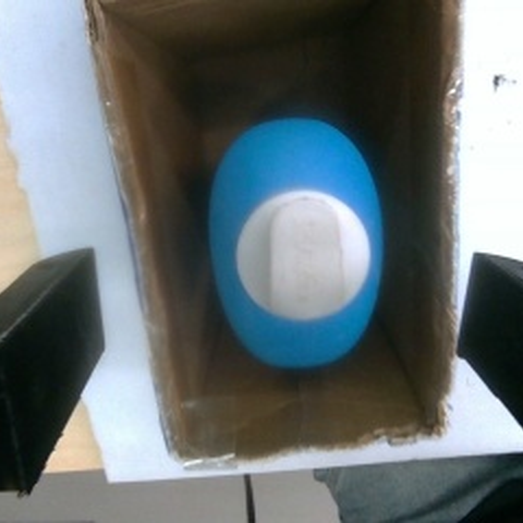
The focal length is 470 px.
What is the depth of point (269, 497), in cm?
110.7
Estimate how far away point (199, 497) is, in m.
1.05
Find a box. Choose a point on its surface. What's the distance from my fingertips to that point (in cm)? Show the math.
Where the fingertips would meet: pixel (273, 293), depth ≈ 11.4 cm
Box: pixel (212, 66), depth ≈ 28.4 cm
Forward = object depth − fingertip depth = 28.4 − 11.4 = 17.0 cm
Right of the fingertips ≈ -2.2 cm
Down from the fingertips ≈ -12.5 cm
Total distance = √(forward² + right² + down²) = √(17.0² + (-2.2)² + (-12.5)²) = 21.2 cm
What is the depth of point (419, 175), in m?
0.15
